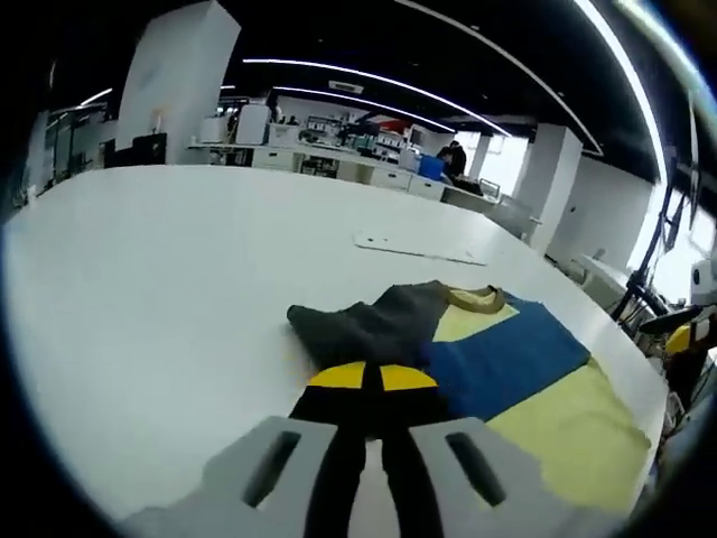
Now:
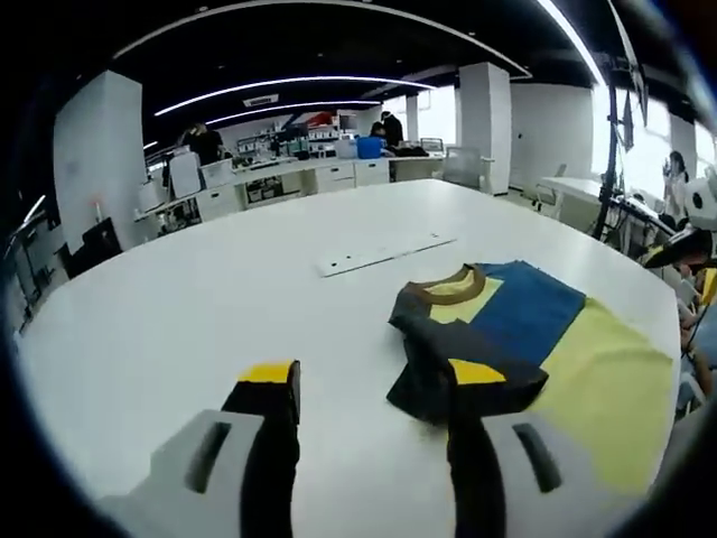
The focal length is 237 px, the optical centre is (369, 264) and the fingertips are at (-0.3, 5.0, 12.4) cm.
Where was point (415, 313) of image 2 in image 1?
[432, 305]
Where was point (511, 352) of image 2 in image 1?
[508, 371]
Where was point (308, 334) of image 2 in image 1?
[326, 283]
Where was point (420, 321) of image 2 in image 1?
[433, 314]
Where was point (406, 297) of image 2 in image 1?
[428, 290]
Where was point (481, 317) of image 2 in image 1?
[488, 332]
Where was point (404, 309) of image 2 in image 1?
[424, 296]
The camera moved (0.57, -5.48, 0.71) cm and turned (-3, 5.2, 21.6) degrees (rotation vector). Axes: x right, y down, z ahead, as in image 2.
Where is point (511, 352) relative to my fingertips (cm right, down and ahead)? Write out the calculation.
In image 1: (508, 371)
Lens distortion: too large to triangulate
Estimated depth ≈ 21.3 cm
Right of the camera ≈ 15.6 cm
Down from the camera ≈ 9.6 cm
Offset = (right, down, depth) − fingertips = (15.6, 9.6, 21.3) − (-0.3, 5.0, 12.4) = (15.9, 4.6, 8.9) cm
Would closing now pinch that exact spot? no
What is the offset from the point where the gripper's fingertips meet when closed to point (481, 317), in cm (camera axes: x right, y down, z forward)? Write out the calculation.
In image 1: (488, 332)
Lens distortion: too large to triangulate
Estimated depth ≈ 27.0 cm
Right of the camera ≈ 14.1 cm
Down from the camera ≈ 6.7 cm
Offset = (right, down, depth) − fingertips = (14.1, 6.7, 27.0) − (-0.3, 5.0, 12.4) = (14.4, 1.7, 14.6) cm
Would closing now pinch that exact spot? no
